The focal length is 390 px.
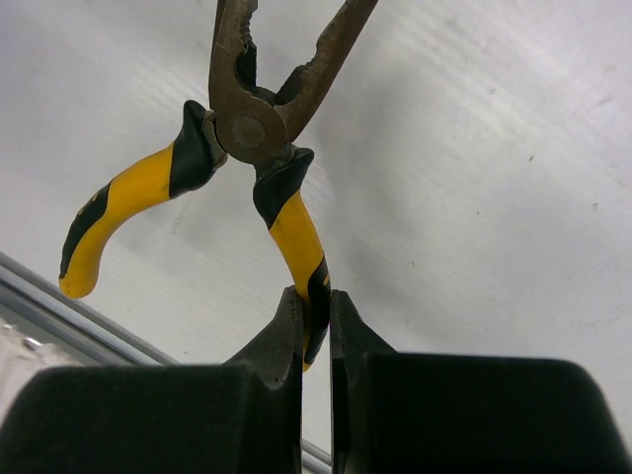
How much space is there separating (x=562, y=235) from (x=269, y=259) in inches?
5.19

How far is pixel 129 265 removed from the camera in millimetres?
204

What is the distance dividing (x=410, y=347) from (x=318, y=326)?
85 millimetres

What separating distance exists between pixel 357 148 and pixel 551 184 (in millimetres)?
81

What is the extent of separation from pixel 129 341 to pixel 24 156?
112 millimetres

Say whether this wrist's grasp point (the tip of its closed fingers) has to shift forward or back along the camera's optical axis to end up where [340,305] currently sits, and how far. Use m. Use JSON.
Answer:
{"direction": "back", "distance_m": 0.025}

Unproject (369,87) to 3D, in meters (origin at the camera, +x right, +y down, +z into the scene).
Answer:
(0.020, -0.061, 0.155)

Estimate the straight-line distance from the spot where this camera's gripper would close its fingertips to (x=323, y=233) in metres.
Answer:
0.042

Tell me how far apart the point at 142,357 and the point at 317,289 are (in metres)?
0.155

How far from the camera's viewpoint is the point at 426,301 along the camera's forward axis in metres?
0.187

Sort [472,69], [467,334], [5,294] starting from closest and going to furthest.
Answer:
1. [472,69]
2. [467,334]
3. [5,294]

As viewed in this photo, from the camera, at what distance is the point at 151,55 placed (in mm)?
162

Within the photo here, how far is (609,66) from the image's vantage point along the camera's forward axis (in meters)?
0.140

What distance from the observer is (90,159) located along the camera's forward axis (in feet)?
0.606

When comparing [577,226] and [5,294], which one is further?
[5,294]

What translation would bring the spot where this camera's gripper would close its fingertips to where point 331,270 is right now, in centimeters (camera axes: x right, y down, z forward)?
(0.7, -0.9, 3.9)

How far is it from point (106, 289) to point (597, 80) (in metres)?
0.248

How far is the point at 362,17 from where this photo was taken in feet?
0.283

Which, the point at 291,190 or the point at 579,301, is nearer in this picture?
the point at 291,190

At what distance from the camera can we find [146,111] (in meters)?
0.172

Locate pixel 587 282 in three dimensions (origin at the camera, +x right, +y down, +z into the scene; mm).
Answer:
(119, 19, 171)

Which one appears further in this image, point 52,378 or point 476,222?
point 476,222

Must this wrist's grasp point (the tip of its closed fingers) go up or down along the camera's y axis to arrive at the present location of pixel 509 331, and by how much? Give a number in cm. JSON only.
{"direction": "down", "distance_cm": 2.1}

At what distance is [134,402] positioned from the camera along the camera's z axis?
32 mm

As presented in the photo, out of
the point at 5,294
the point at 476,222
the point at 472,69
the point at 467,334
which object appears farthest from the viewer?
the point at 5,294

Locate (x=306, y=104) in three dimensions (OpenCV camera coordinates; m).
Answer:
(-0.003, -0.033, 0.095)

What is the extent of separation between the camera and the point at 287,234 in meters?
0.116
